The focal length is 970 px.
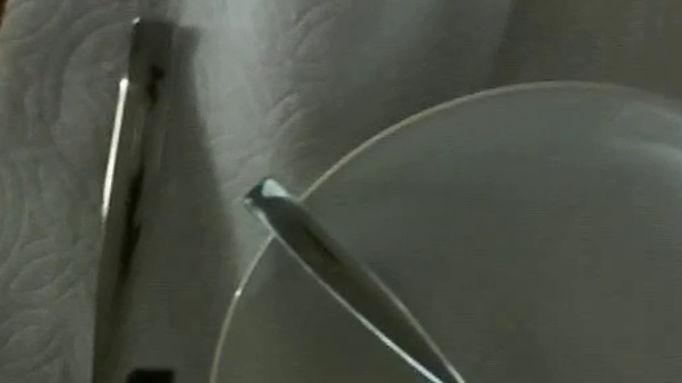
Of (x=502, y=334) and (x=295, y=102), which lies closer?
(x=295, y=102)

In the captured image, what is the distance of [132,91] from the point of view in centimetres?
32.0

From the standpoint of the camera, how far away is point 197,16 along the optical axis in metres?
0.315

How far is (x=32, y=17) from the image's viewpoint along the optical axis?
1.033 ft

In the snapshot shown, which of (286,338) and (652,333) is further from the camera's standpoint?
(652,333)

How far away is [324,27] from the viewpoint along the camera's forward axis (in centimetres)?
29.9

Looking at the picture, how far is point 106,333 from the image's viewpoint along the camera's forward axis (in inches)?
12.75

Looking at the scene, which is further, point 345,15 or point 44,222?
point 44,222

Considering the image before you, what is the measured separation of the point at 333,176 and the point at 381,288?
46 mm

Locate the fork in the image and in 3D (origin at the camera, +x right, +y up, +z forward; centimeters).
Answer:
(414, 345), at (2.5, -5.2, 32.9)

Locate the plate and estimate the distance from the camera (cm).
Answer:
[652, 248], 32.9 cm

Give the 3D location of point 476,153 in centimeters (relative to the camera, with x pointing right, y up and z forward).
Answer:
(4.2, 1.1, 31.3)

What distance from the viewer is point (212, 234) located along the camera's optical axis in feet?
1.072

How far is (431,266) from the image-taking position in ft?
1.072

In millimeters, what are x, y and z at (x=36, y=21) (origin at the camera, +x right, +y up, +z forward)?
(-99, 55, 315)

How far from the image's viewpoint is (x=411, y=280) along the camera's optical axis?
327mm

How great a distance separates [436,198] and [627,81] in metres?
0.075

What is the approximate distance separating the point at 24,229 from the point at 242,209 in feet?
0.243

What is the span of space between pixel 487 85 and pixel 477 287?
0.220 ft
